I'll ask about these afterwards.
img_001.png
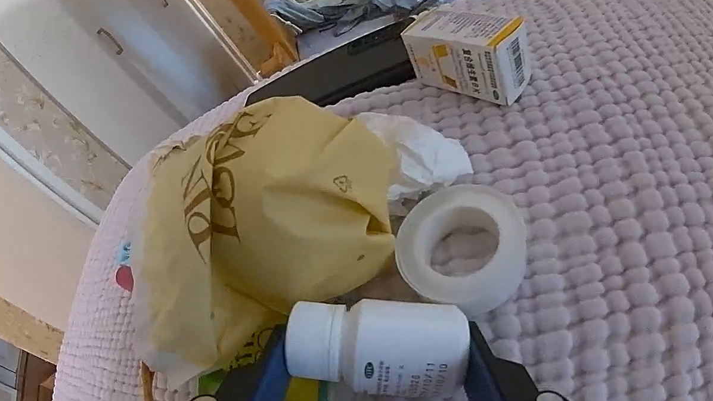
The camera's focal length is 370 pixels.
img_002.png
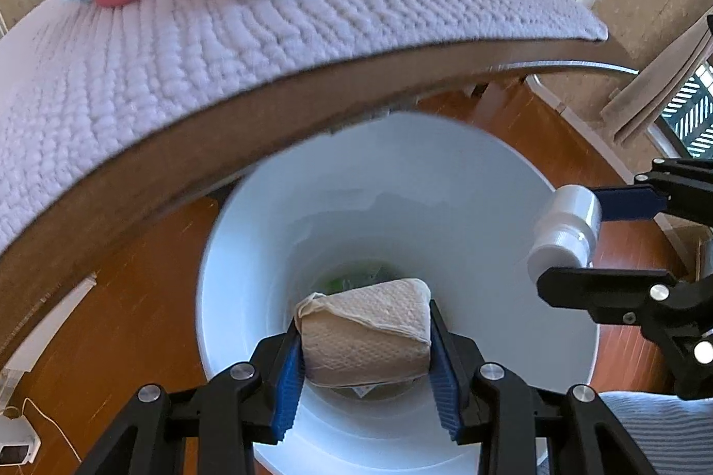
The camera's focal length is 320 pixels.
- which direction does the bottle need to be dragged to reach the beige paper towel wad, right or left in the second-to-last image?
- Left
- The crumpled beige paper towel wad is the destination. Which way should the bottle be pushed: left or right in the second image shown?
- Left
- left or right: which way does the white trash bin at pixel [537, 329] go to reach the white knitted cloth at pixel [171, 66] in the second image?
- Left
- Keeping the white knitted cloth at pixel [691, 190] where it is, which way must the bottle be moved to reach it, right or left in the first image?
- Right
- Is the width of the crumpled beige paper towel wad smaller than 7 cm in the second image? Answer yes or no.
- Yes
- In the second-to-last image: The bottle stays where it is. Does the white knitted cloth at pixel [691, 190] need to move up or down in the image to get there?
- Down
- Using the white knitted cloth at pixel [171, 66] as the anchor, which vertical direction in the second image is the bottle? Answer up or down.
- Down
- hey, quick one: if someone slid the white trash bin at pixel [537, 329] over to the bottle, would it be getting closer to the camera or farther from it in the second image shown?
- Closer
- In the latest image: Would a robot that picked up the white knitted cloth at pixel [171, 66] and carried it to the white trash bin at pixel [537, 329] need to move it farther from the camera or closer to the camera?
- Farther
